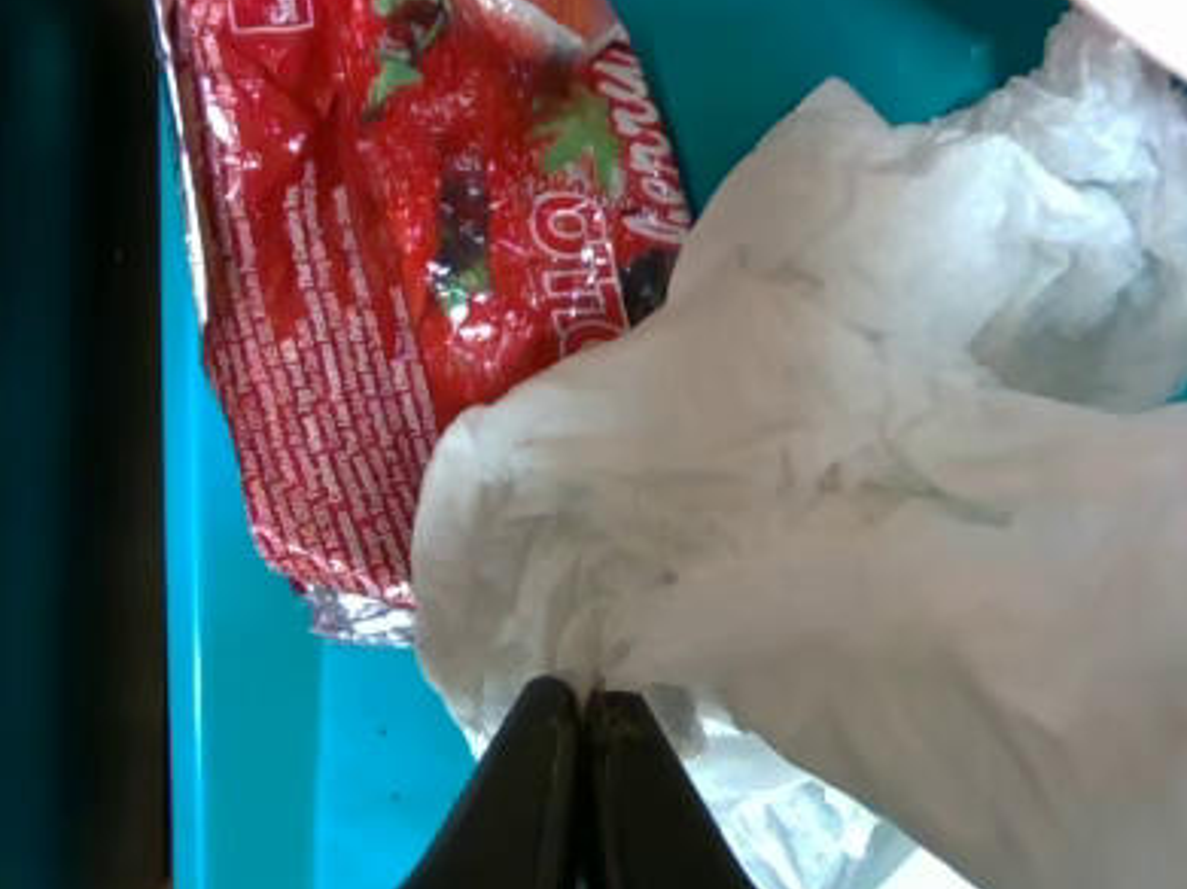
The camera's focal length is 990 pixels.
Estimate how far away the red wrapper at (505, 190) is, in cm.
10.0
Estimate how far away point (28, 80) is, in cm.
11.5
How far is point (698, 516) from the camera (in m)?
0.097
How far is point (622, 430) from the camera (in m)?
0.097
